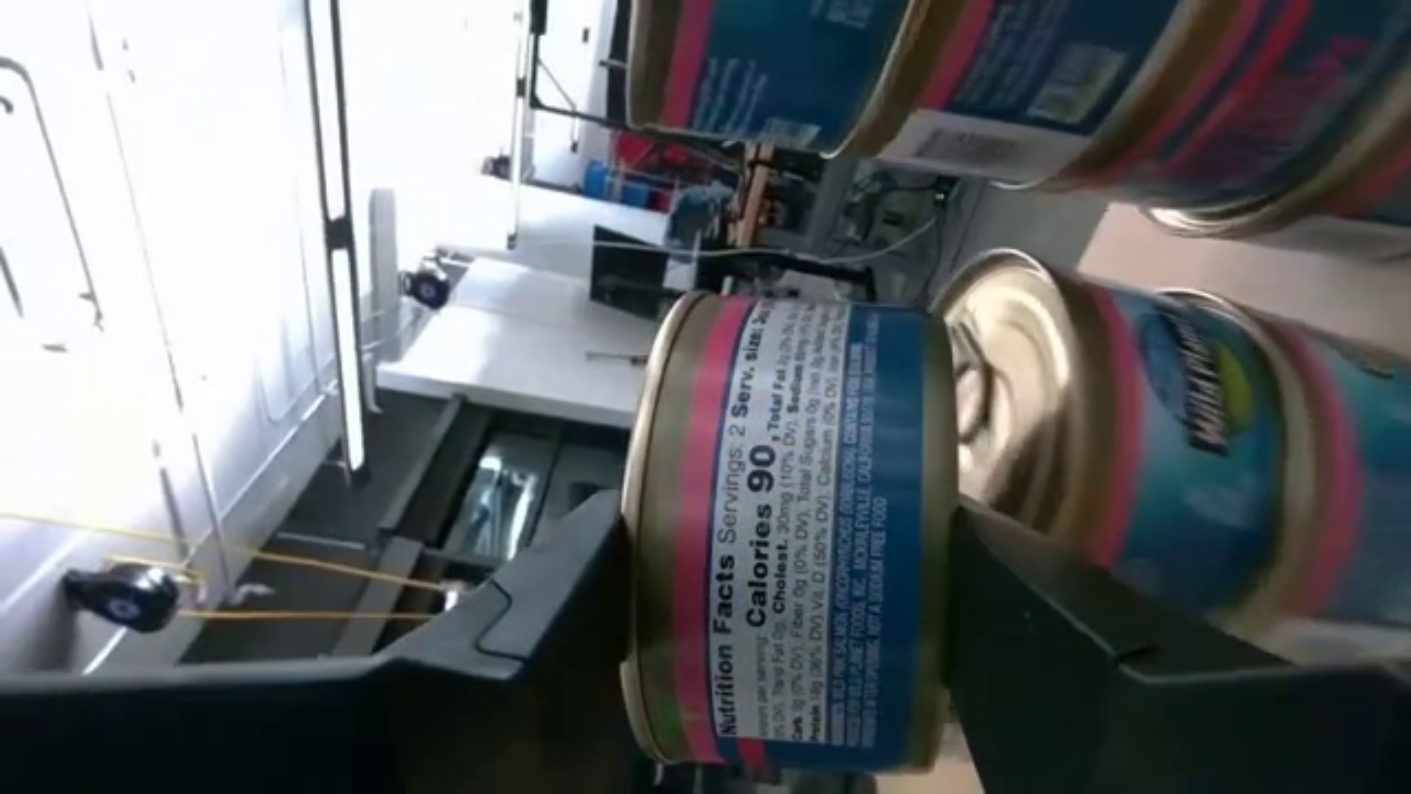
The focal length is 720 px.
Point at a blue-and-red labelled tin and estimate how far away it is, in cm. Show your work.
Location: (777, 65)
Edges: (666, 76), (880, 76)
Size in the image = 880 - 666 = 214 px
Actual size ≈ 3.4 cm
Distance = focal length × actual size / size in the image = 720 × 3.4 / 214 = 11.4 cm
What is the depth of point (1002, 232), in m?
2.507
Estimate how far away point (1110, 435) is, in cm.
11.1
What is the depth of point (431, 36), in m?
3.869
